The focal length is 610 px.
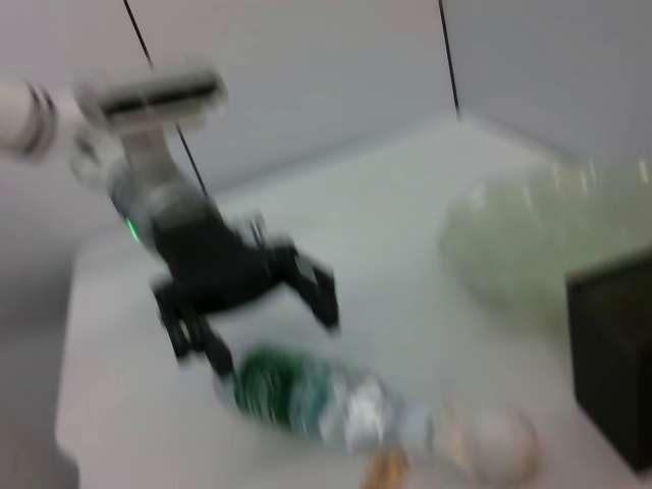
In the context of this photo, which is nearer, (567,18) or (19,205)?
(567,18)

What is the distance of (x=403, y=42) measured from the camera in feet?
2.917

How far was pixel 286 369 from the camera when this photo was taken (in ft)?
1.437

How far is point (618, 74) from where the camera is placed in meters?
0.601

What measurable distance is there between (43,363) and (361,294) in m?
0.611

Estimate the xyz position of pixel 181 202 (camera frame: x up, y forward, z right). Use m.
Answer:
(0.031, 0.430, -0.105)

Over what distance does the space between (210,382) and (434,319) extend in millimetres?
202

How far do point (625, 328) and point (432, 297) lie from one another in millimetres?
245

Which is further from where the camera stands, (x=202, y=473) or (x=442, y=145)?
(x=442, y=145)

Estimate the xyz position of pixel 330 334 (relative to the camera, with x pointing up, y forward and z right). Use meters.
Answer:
(-0.079, 0.552, -0.002)

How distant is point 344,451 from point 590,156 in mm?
452

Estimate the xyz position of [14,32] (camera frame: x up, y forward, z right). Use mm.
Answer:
(261, 756, -387)

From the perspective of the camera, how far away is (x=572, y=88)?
2.217 feet

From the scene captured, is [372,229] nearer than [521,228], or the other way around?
[521,228]

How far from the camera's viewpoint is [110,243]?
0.847 metres

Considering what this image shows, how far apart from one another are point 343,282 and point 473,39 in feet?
1.366

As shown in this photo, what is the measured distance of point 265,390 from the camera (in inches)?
17.37

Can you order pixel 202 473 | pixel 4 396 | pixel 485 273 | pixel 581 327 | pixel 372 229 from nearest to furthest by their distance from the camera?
pixel 581 327
pixel 202 473
pixel 485 273
pixel 372 229
pixel 4 396

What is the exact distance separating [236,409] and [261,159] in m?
0.494

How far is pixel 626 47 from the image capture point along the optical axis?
0.578 m

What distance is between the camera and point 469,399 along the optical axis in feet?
1.469

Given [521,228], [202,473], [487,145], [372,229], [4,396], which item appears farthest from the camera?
[4,396]

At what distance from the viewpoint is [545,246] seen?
1.867 feet
